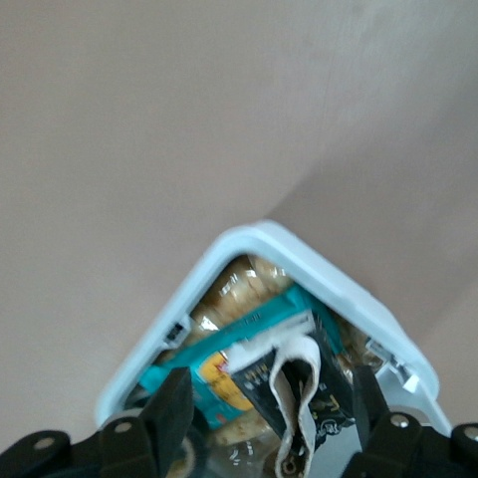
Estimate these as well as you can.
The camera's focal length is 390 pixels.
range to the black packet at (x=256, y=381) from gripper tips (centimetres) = 3.6
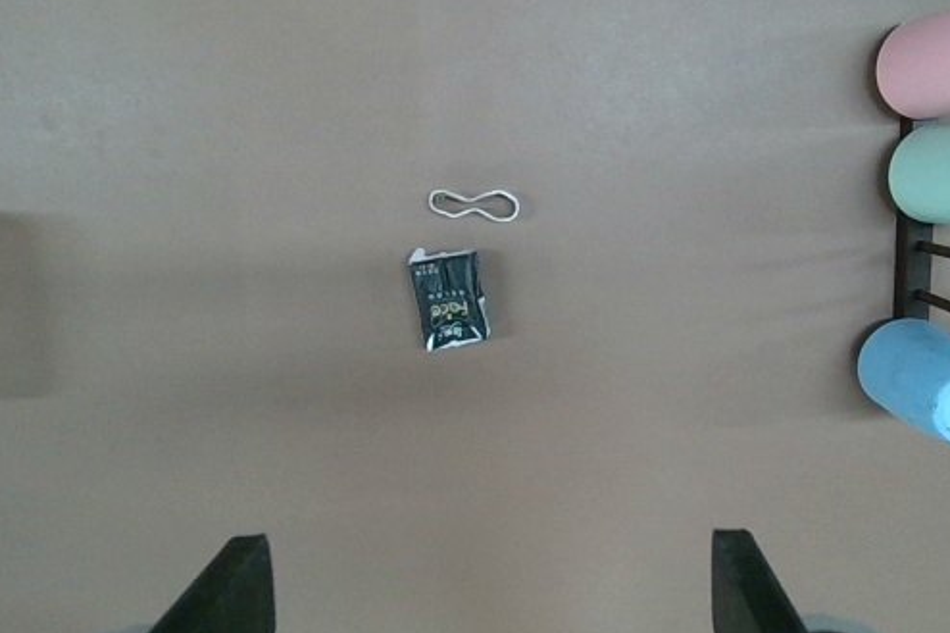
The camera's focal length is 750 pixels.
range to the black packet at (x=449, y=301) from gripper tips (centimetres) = 43.0
